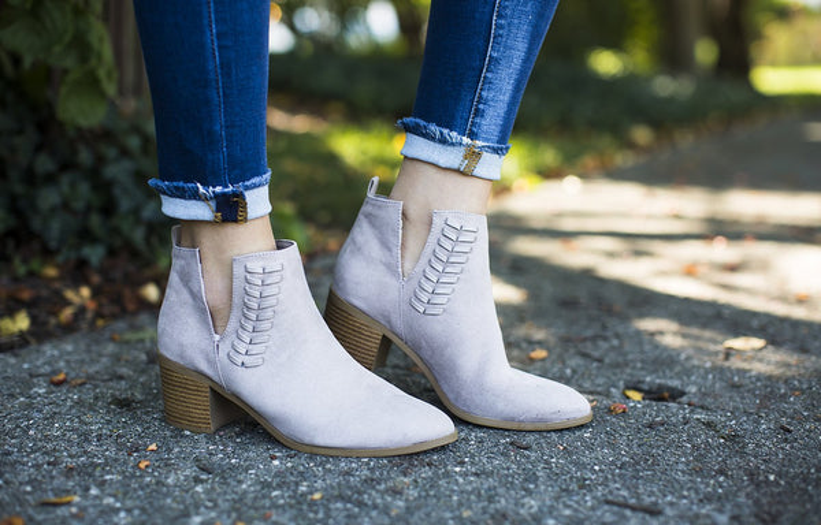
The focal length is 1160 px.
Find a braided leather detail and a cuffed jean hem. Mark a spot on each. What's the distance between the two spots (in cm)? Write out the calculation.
Braided leather detail: pixel (256, 313), depth ≈ 101.7 cm
Cuffed jean hem: pixel (215, 200), depth ≈ 98.1 cm
Offset in the image plane ≈ 10.2 cm
Depth offset = 101.7 - 98.1 = 3.6 cm
Total distance = sqrt(offset in the image plane^2 + depth offset^2) = sqrt(10.2^2 + 3.6^2) = 10.8 cm
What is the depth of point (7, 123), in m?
1.497
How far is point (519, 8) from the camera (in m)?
1.040
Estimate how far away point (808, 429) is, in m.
1.083
